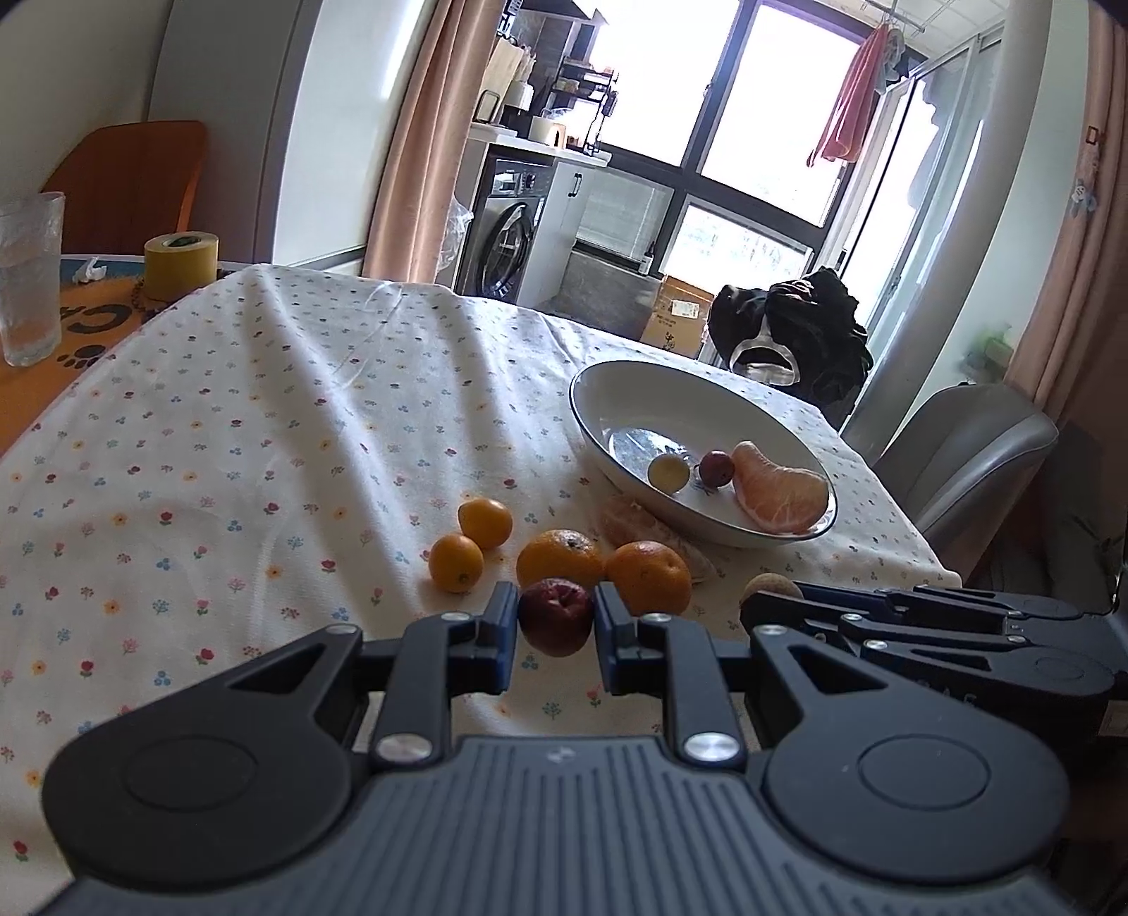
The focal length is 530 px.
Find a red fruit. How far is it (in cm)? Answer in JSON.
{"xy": [554, 611], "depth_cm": 13.4}
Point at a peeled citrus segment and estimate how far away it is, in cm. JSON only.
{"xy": [785, 500], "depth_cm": 31.2}
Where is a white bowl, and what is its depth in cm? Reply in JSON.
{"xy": [636, 411], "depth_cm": 40.1}
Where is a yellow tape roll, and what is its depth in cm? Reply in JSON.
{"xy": [182, 262], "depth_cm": 36.2}
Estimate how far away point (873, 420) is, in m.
1.24
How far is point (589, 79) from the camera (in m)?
2.24
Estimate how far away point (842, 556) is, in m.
0.34
